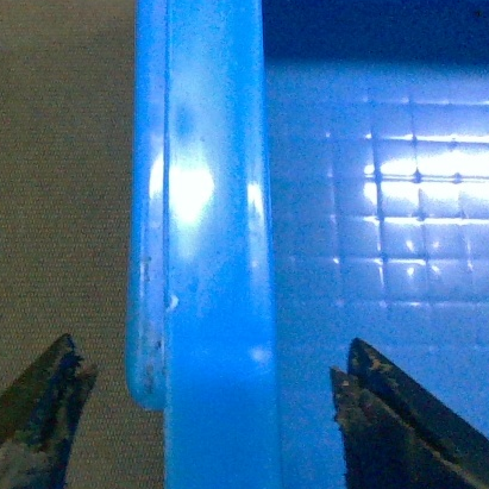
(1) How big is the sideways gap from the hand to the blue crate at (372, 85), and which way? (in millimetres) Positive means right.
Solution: 96
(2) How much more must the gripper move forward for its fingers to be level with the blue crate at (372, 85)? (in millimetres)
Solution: 183
